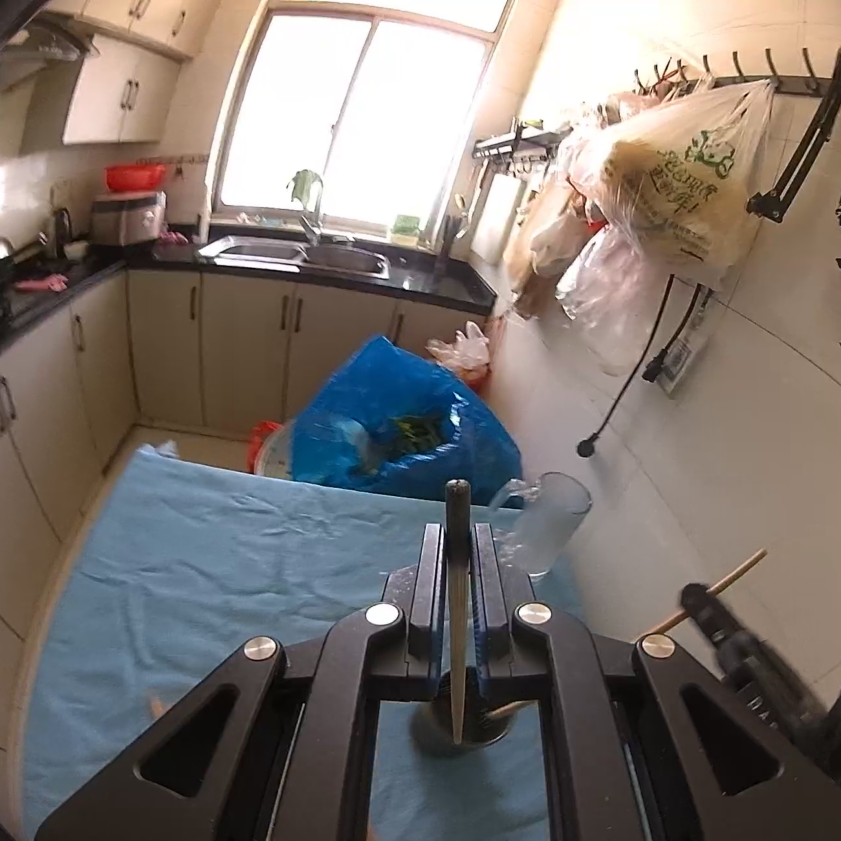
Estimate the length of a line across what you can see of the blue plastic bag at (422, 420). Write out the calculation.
True size ≈ 40.8 cm
Edge pixels: (310, 404), (507, 433)
Size in pixels = √((507 − 310)² + (433 − 404)²) = 199 px
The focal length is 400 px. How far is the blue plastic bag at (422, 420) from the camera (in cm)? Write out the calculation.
Distance = focal length × true size / size in pixels = 400 × 40.8 / 199 = 82.0 cm
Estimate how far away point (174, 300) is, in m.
1.143
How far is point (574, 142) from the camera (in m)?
0.599
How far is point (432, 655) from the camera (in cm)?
7.0
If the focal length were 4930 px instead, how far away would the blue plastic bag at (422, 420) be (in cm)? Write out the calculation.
Distance = focal length × true size / size in pixels = 4930 × 40.8 / 199 = 1010.8 cm
